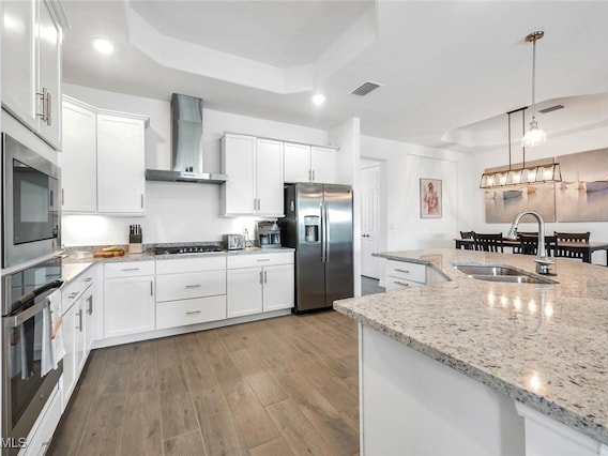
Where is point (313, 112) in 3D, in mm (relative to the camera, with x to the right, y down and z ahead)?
(121, -1616, 3916)

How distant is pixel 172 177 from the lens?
122 inches

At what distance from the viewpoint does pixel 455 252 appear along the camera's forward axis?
2.82 metres

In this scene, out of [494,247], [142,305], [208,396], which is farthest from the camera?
[494,247]

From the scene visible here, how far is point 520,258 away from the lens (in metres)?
2.42

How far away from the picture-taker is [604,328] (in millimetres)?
870

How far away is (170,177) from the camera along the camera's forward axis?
310cm

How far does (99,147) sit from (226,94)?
1485 mm

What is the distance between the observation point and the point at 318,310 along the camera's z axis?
154 inches

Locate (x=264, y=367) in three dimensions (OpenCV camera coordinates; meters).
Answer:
(-0.34, 1.19, 2.37)

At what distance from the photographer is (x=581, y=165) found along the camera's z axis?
484 centimetres

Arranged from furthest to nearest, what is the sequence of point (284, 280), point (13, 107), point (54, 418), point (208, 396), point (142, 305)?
point (284, 280) > point (142, 305) > point (208, 396) > point (54, 418) > point (13, 107)

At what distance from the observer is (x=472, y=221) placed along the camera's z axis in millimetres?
6395

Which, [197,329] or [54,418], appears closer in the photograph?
[54,418]

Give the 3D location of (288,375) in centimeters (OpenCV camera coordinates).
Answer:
(-13, 119, 226)

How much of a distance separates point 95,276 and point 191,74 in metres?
2.21

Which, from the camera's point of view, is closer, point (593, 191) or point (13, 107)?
point (13, 107)

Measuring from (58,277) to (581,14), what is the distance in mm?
3968

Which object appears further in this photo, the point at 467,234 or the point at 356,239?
the point at 467,234

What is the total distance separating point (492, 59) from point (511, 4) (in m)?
0.78

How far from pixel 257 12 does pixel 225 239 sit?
2.51 metres

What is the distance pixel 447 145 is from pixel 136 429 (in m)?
6.35

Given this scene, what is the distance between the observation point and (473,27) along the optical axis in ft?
7.40
